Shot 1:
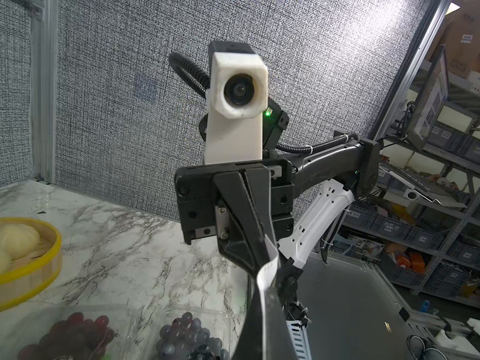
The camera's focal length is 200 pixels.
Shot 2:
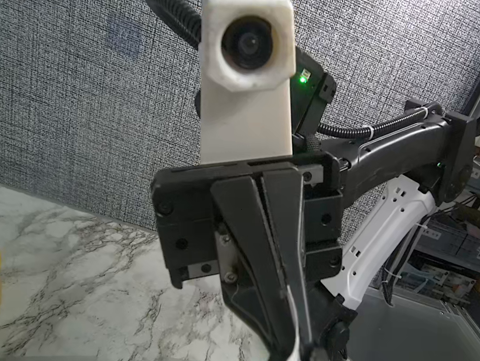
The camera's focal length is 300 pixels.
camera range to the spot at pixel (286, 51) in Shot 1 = 58.4 cm
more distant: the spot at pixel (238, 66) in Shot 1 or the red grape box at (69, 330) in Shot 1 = the red grape box at (69, 330) in Shot 1
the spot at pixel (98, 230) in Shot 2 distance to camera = 64.7 cm
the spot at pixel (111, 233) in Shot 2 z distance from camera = 65.0 cm
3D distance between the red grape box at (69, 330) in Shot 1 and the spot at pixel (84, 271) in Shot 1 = 17.8 cm
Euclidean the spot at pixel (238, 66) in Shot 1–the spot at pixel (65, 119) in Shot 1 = 77.4 cm
